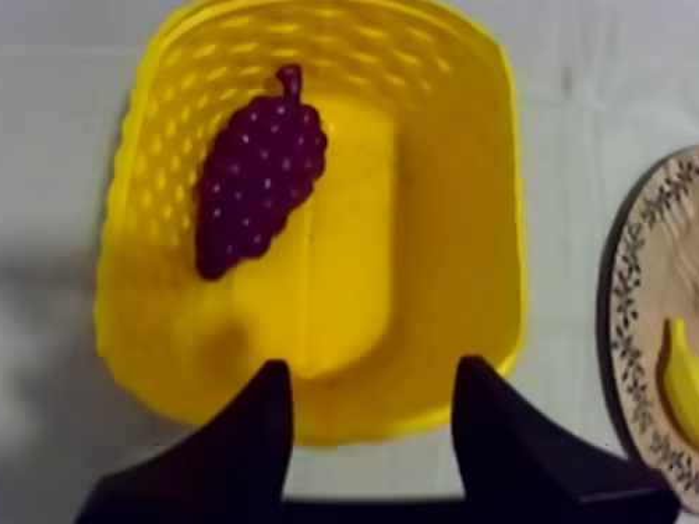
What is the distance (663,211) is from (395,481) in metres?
0.28

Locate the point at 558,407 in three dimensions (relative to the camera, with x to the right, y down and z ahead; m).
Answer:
(0.142, 0.099, 0.339)

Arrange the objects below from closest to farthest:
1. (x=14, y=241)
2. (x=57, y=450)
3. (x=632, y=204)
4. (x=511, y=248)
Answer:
1. (x=511, y=248)
2. (x=57, y=450)
3. (x=14, y=241)
4. (x=632, y=204)

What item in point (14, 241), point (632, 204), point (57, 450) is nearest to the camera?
point (57, 450)

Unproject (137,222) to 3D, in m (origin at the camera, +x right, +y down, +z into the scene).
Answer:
(-0.105, -0.020, 0.253)

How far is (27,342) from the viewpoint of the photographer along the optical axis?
0.32 meters

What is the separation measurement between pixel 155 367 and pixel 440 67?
231 mm

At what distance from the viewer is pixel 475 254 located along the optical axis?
0.921ft

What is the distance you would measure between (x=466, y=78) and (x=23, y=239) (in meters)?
0.32

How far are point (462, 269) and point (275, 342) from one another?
125 millimetres

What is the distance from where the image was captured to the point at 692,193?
14.76 inches

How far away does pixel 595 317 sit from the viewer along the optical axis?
355mm

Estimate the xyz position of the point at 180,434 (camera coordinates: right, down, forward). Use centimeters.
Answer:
(-10.6, 10.8, 31.6)

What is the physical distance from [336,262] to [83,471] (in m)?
0.22

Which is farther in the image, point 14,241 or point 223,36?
point 14,241

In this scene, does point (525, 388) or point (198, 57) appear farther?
point (525, 388)

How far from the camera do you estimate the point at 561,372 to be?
1.130 feet

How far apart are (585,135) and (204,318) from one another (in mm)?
310

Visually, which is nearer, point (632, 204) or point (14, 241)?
point (14, 241)

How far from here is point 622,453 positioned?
336 mm

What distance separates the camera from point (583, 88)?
15.53 inches

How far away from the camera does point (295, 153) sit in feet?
1.01

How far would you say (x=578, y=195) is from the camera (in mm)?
374
